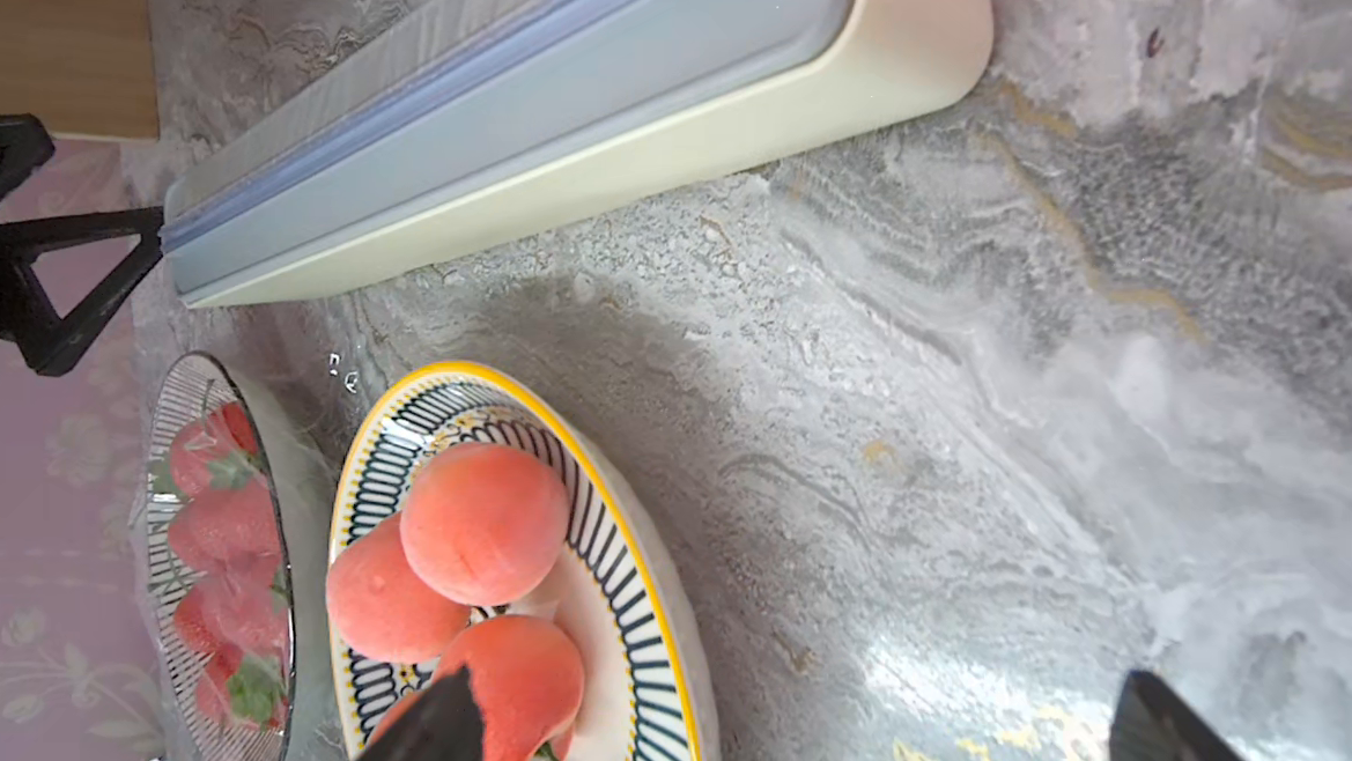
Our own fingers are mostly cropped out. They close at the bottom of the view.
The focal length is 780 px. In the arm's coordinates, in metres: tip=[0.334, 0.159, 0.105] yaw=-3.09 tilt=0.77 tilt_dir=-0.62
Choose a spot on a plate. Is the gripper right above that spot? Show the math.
Plate: pixel (648, 744)
Spot straight below the gripper: (1052, 520)
Error right in the image ≈ -0.124 m
Error up in the image ≈ -0.088 m
Image right, in the arm's axes = (cos(yaw), sin(yaw)) = (cos(-3.09), sin(-3.09)) = (-0.999, -0.052)
Image up, in the arm's axes = (-sin(yaw), cos(yaw)) = (0.052, -0.999)
Move = error right × image right + error up × image up = -0.124 × (-0.999, -0.052) + (-0.088) × (0.052, -0.999) = (0.119, 0.094) m
Target = tip + move = (0.334, 0.159) + (0.119, 0.094) = (0.453, 0.253) m
Distance to move = √(0.119² + 0.094²) = 0.152 m
Lined up (within 0.02 m)? 0.152 ≥ 0.02, so no
